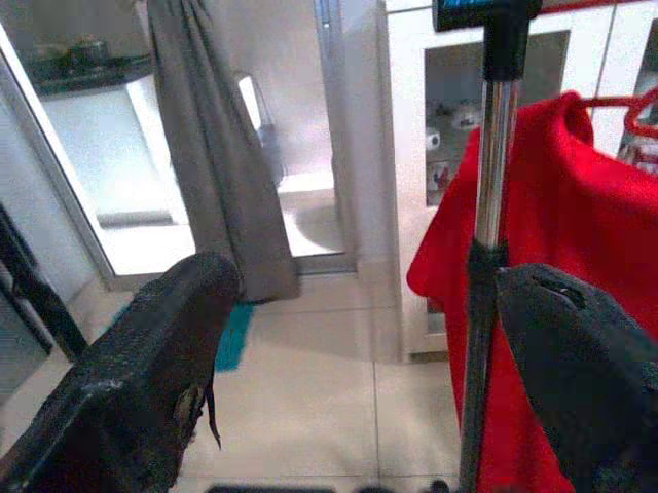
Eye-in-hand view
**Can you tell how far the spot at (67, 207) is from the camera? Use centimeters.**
140.1

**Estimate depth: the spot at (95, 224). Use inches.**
57.4

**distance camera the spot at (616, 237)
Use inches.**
11.2

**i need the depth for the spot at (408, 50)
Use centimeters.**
69.9

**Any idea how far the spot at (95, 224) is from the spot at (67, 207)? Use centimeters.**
10.0

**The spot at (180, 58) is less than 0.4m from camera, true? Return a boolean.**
false

